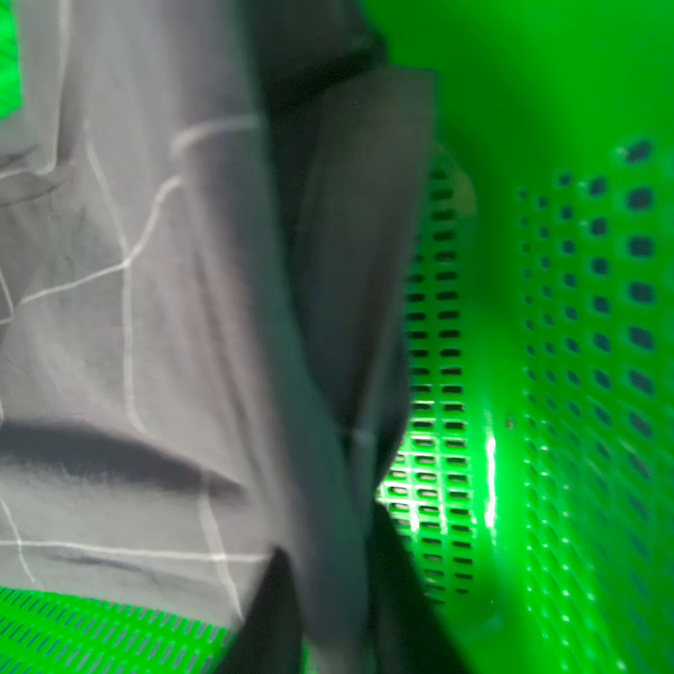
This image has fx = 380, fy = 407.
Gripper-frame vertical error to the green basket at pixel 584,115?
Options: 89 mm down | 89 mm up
89 mm up
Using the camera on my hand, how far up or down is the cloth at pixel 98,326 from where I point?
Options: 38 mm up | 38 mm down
38 mm up
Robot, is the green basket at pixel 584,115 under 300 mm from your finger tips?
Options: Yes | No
Yes
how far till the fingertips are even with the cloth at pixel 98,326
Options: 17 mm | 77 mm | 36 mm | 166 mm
36 mm
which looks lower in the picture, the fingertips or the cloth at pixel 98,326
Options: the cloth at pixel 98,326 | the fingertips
the fingertips
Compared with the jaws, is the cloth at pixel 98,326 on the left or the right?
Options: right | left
left
